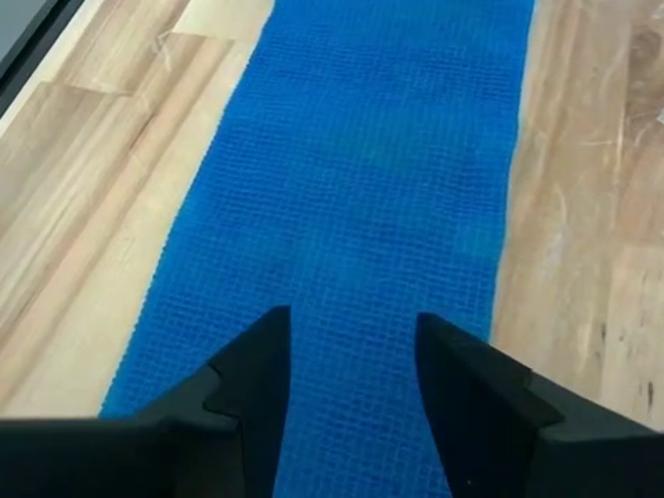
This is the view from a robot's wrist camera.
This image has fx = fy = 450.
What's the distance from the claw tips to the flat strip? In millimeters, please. around 32 millimeters
